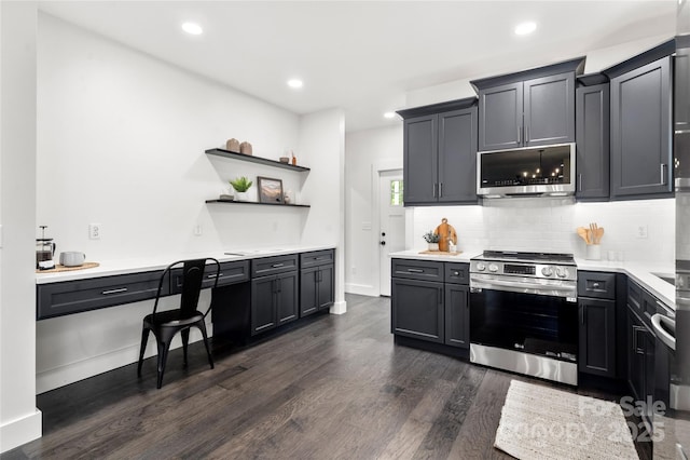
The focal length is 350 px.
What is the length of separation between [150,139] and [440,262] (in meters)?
3.01

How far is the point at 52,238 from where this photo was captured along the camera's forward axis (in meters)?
2.62

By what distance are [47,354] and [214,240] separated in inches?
67.7

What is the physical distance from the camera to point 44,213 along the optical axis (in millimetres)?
2629

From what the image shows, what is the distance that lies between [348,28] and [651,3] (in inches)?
87.9

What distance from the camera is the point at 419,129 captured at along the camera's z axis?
3760mm

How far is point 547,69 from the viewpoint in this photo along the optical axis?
9.95ft

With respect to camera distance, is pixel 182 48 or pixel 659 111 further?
pixel 182 48

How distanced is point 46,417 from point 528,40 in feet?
15.2

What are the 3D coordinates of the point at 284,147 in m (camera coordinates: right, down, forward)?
(-0.86, -1.16, 4.89)

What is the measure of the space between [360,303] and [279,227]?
5.66 ft

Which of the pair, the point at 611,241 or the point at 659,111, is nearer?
the point at 659,111

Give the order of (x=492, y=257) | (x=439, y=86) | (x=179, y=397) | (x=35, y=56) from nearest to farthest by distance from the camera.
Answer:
1. (x=35, y=56)
2. (x=179, y=397)
3. (x=492, y=257)
4. (x=439, y=86)

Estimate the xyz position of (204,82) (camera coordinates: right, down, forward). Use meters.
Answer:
(-1.55, -1.62, 3.81)

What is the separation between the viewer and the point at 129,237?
3.13m

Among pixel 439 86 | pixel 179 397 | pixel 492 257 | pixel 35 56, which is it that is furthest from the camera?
pixel 439 86

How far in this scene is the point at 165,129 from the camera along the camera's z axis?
3.44 meters

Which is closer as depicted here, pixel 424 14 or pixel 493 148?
pixel 424 14

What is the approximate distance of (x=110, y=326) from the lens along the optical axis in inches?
117

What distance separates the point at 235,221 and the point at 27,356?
7.80 feet

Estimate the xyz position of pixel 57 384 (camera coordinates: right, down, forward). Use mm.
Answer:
(-2182, 1175, 2635)

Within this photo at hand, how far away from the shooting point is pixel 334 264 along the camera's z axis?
4.82 metres

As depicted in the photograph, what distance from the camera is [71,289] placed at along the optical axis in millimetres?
2250
